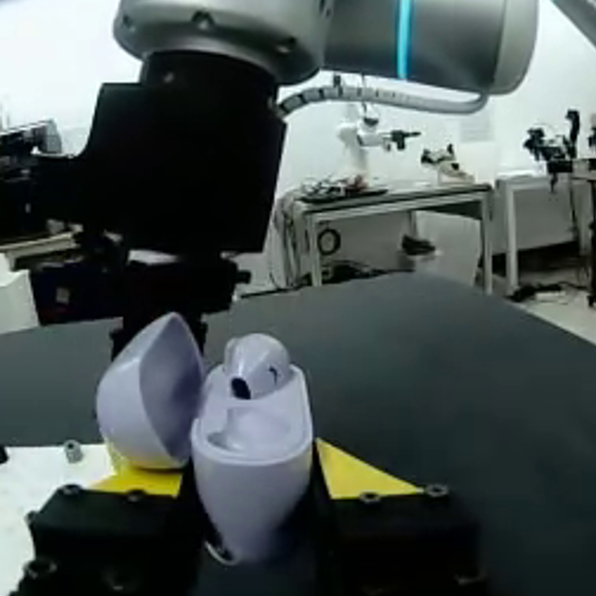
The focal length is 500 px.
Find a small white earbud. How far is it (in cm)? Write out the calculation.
Position in the image: (256, 365)
Edges: (223, 366), (289, 366)
Span in pixels = 289 - 223 = 66 px
Actual span ≈ 1.5 cm
Depth = focal length * actual span / span in pixels = 500 * 1.5 / 66 = 11.4 cm
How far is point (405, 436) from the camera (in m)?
0.305
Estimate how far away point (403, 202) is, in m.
2.258
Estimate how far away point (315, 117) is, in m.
2.952
